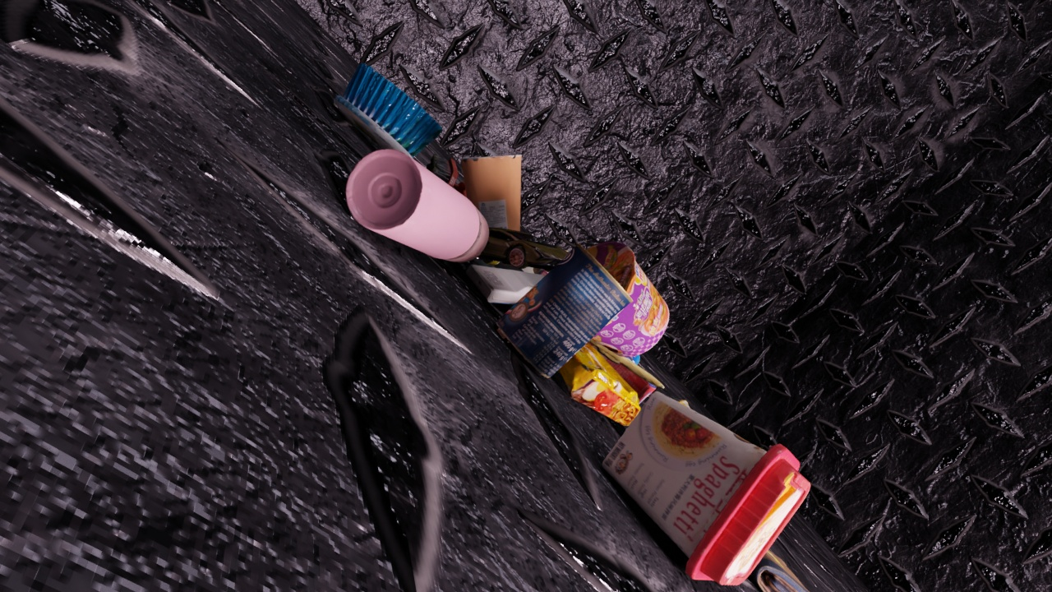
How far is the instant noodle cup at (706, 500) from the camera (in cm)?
59.0
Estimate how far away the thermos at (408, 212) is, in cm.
67.3
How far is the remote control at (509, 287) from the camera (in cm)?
84.1
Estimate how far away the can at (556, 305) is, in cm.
71.2
